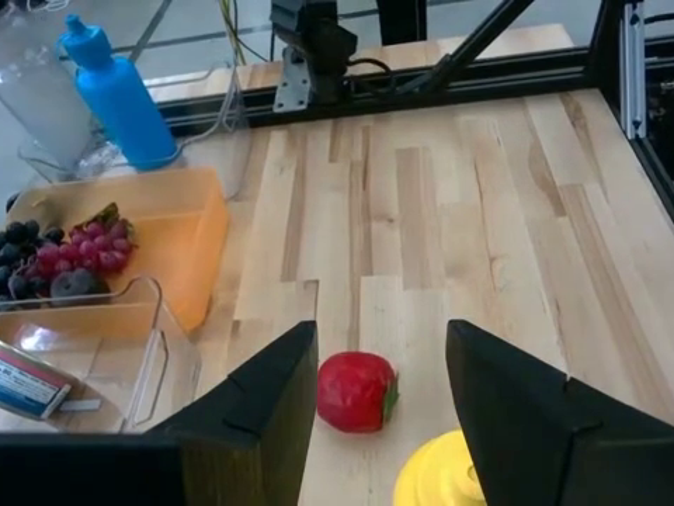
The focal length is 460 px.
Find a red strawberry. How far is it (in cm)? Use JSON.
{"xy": [357, 377], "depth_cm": 34.8}
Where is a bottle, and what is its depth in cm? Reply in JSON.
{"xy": [113, 92], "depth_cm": 54.9}
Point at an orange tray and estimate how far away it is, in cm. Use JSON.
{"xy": [169, 201], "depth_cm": 56.4}
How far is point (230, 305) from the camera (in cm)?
48.0
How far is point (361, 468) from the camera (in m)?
0.361
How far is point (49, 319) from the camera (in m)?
0.440
